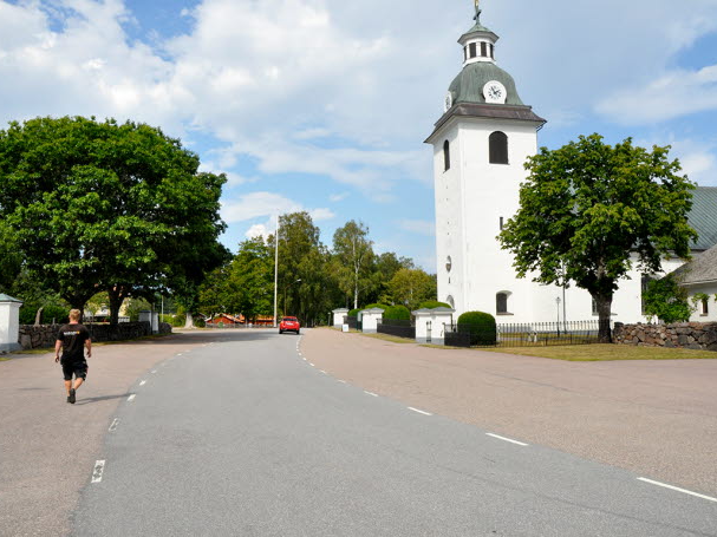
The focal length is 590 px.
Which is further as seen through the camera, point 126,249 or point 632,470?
point 126,249

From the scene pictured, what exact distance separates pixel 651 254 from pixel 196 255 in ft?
84.2

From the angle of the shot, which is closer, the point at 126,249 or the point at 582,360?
the point at 582,360

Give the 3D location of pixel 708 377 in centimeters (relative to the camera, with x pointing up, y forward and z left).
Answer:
(-281, 1537, -903)

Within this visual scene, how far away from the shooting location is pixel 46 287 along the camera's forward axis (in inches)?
1230

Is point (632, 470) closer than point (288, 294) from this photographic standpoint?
Yes

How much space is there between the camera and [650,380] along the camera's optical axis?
14.6 meters

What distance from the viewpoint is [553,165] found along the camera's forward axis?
30.8m

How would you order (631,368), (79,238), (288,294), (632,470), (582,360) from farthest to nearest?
(288,294)
(79,238)
(582,360)
(631,368)
(632,470)

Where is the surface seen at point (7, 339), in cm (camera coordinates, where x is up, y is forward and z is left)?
(-291, 2400, 1442)

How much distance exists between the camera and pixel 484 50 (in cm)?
4669

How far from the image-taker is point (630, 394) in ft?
39.4

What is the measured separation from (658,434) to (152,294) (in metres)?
33.6

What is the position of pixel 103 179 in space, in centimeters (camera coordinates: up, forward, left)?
(439, 2903, 1265)

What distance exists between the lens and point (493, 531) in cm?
421

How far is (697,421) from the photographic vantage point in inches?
348

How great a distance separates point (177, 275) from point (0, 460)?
1188 inches

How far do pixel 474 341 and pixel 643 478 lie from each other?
23646 mm

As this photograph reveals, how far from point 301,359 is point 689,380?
12.3 metres

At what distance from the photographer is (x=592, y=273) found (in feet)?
102

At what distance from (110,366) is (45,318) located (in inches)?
1323

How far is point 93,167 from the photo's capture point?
29.5 m

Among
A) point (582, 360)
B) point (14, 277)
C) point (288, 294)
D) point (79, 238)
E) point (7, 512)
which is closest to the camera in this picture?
point (7, 512)
